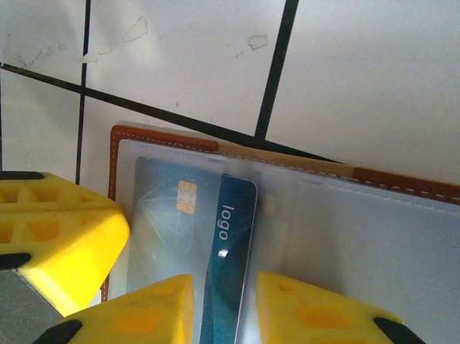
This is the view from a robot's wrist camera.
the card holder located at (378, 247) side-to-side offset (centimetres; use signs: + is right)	+4
